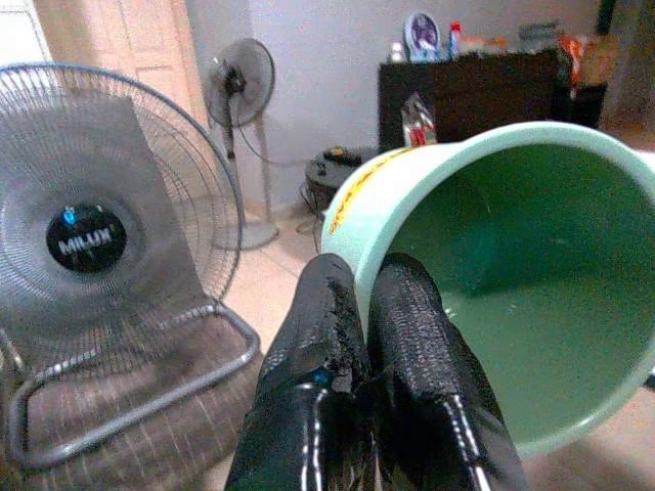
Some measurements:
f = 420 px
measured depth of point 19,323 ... 21 in.
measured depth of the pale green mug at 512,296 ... 6 in.
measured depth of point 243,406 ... 26 in.
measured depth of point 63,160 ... 21 in.
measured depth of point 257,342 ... 29 in.
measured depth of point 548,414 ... 4 in.
